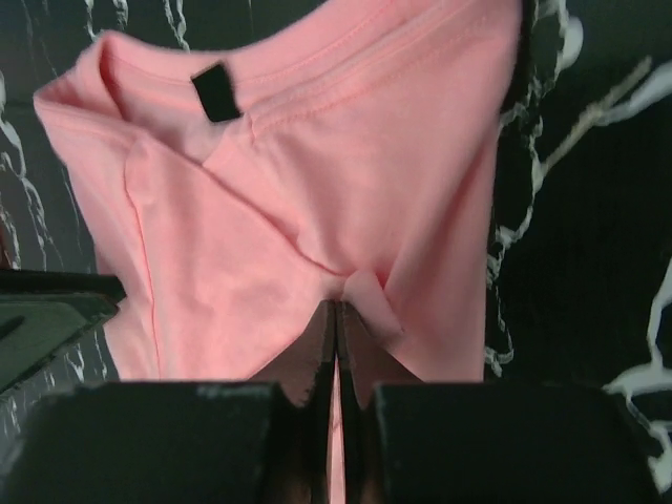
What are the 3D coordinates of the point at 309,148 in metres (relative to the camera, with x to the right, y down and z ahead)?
(-0.011, -0.037, 0.139)

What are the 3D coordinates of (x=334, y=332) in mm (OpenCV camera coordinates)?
(-2, 21, 112)

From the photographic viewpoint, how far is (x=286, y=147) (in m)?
0.143

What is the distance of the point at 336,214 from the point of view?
137mm

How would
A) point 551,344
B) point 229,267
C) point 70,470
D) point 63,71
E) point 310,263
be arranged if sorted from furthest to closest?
point 63,71 > point 229,267 > point 310,263 > point 551,344 > point 70,470

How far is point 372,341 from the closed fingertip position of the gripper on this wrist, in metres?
0.048

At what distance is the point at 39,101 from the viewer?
0.196 m

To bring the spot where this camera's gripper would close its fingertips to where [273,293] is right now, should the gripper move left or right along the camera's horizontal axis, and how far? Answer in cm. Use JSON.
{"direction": "left", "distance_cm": 2.4}

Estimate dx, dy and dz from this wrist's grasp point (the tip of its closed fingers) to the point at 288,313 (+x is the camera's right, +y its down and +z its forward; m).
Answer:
(-0.018, 0.002, 0.009)

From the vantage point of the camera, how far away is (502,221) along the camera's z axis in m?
0.119

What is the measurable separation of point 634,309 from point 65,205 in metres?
0.283

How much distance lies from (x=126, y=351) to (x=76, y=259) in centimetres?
7.7

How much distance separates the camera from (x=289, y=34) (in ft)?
0.450

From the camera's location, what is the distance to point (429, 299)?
5.03 inches

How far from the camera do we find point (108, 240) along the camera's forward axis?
0.207 m

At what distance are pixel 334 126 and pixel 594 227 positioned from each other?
81 mm

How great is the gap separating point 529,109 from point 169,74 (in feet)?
0.461

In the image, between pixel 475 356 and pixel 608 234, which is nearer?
pixel 608 234

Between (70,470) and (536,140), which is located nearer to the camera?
(70,470)

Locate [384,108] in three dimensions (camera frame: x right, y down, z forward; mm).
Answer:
(13, -45, 124)

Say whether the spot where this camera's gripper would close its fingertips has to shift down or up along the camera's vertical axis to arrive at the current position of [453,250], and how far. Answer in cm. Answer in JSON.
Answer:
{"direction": "up", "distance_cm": 2.1}

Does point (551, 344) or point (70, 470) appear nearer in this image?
point (70, 470)

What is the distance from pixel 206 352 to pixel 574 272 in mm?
149

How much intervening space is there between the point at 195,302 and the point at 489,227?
126 millimetres

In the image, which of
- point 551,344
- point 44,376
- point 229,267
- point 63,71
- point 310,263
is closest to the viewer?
point 551,344

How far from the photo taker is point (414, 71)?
0.384ft

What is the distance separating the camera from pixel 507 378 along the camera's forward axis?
129mm
